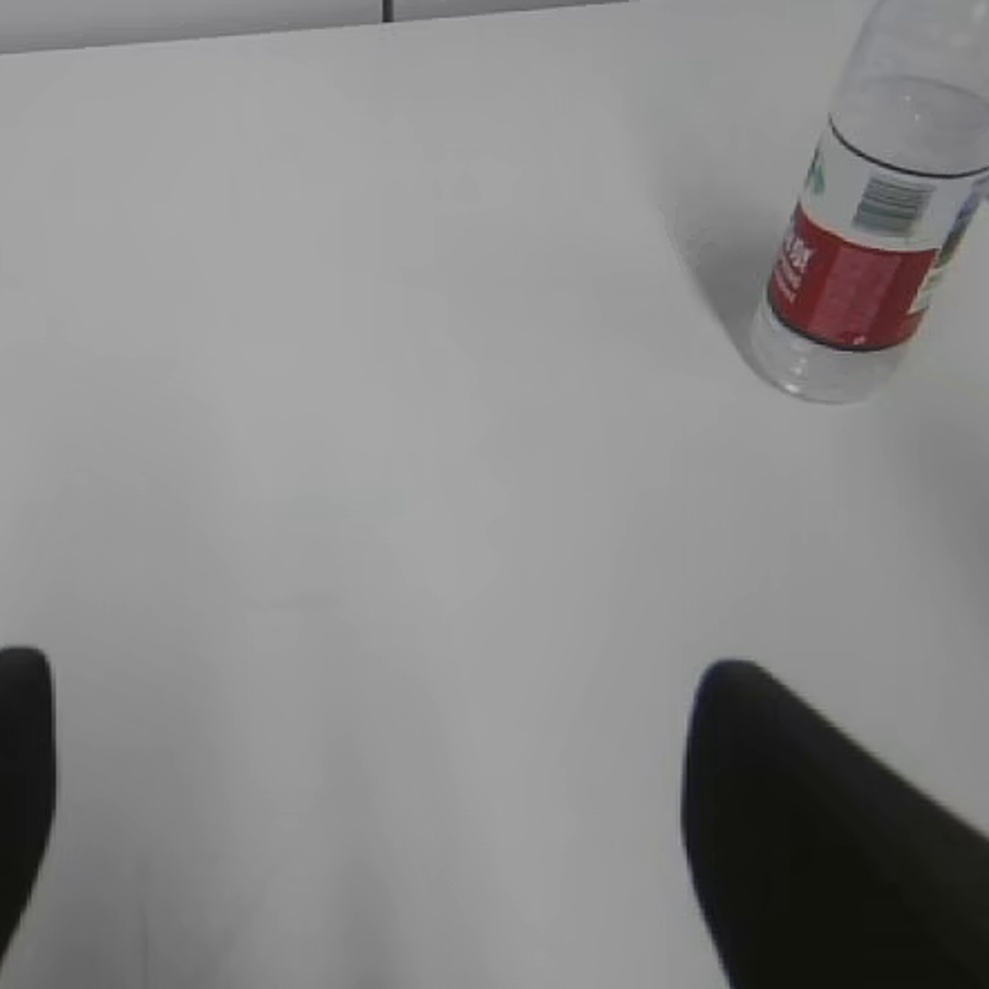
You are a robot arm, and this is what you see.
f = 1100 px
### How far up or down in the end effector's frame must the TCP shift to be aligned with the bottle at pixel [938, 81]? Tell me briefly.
Move the gripper 44 millimetres up.

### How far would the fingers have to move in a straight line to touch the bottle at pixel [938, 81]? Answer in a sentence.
Measured from the fingertips, the bottle at pixel [938, 81] is 338 millimetres away.

